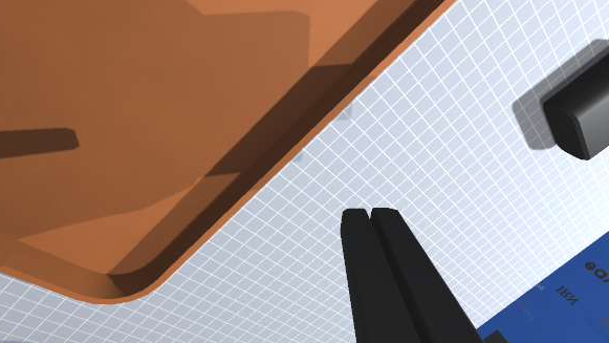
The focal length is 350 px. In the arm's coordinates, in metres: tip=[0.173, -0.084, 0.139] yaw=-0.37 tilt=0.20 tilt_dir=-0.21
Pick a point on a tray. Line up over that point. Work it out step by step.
Tray: at (170, 51)
Spot straight below the gripper: (310, 136)
Offset right in the picture ≈ -0.051 m
Offset up in the picture ≈ 0.033 m
Picture right, in the arm's axes = (cos(yaw), sin(yaw)) = (cos(-0.37), sin(-0.37)) = (0.932, -0.362)
Picture up, in the arm's axes = (-sin(yaw), cos(yaw)) = (0.362, 0.932)
Move = offset right · picture right + offset up · picture up = -0.051 · (0.932, -0.362) + 0.033 · (0.362, 0.932) = (-0.036, 0.049) m
Target = tip + move = (0.173, -0.084) + (-0.036, 0.049) = (0.137, -0.035) m
Distance to move = √((-0.036)² + 0.049²) = 0.061 m
Already lined up (within 0.02 m)? 0.061 ≥ 0.02, so no
